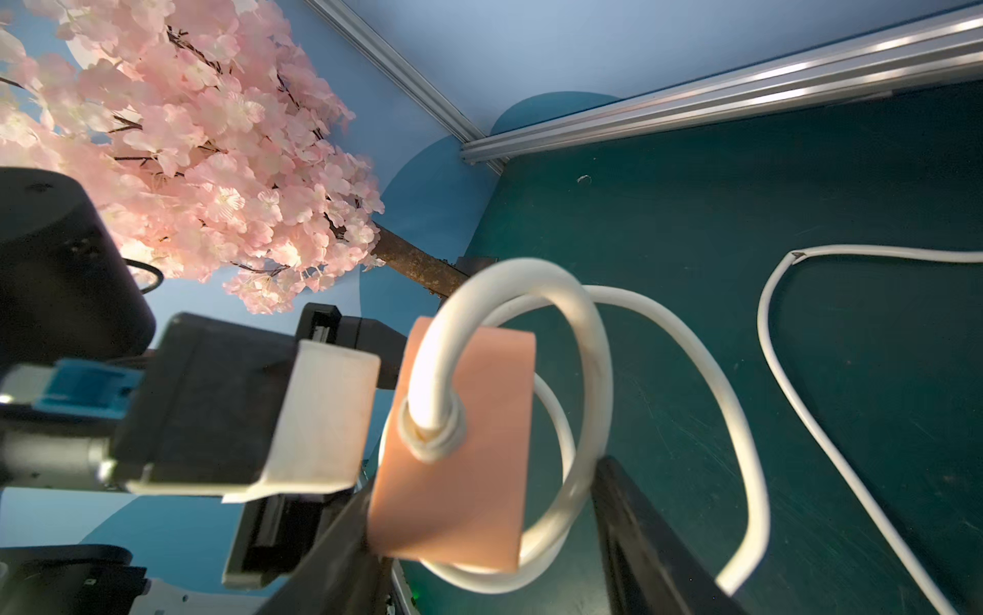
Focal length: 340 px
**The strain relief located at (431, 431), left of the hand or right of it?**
Left, as far as I can tell.

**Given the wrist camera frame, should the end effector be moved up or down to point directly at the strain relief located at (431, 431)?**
That's a move up.

